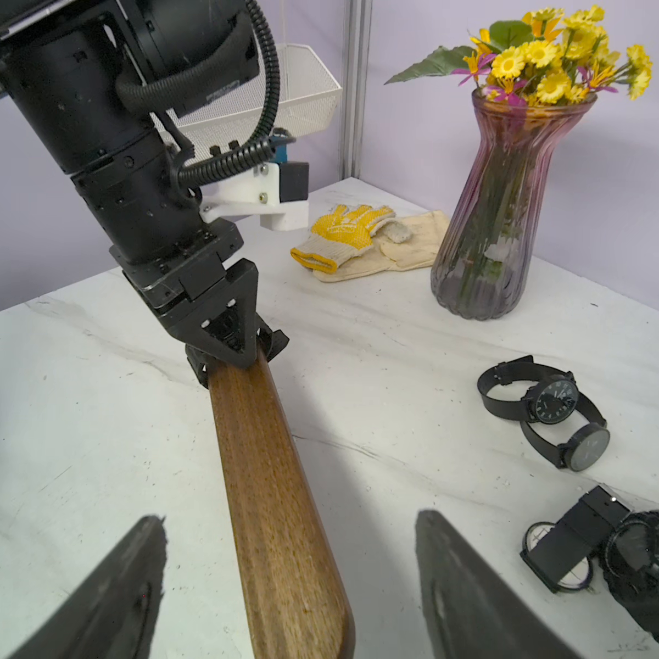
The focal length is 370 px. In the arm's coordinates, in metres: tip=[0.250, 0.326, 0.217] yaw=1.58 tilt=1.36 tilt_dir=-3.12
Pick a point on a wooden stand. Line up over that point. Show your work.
Wooden stand: at (301, 623)
Spot straight below the gripper: (299, 645)
Error right in the image ~ 0.001 m
Error up in the image ~ 0.007 m
Image right, in the arm's axes = (cos(yaw), sin(yaw)) = (cos(1.58), sin(1.58)) = (-0.009, 1.000)
Image up, in the arm's axes = (-sin(yaw), cos(yaw)) = (-1.000, -0.009)
Move = error right * image right + error up * image up = 0.001 * (-0.009, 1.000) + 0.007 * (-1.000, -0.009) = (-0.007, 0.001) m
Target = tip + move = (0.250, 0.326) + (-0.007, 0.001) = (0.243, 0.327) m
Distance to move = sqrt((-0.007)**2 + 0.001**2) = 0.007 m
Lined up before the move (within 0.02 m)? 0.007 < 0.02, so yes
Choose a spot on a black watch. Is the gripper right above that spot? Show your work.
Black watch: at (575, 456)
Spot straight below the gripper: (299, 645)
Error right in the image ~ 0.217 m
Error up in the image ~ 0.123 m
Image right, in the arm's axes = (cos(yaw), sin(yaw)) = (cos(1.58), sin(1.58)) = (-0.009, 1.000)
Image up, in the arm's axes = (-sin(yaw), cos(yaw)) = (-1.000, -0.009)
Move = error right * image right + error up * image up = 0.217 * (-0.009, 1.000) + 0.123 * (-1.000, -0.009) = (-0.125, 0.216) m
Target = tip + move = (0.250, 0.326) + (-0.125, 0.216) = (0.125, 0.542) m
Distance to move = sqrt((-0.125)**2 + 0.216**2) = 0.250 m
Lined up (within 0.02 m)? 0.250 >= 0.02, so no
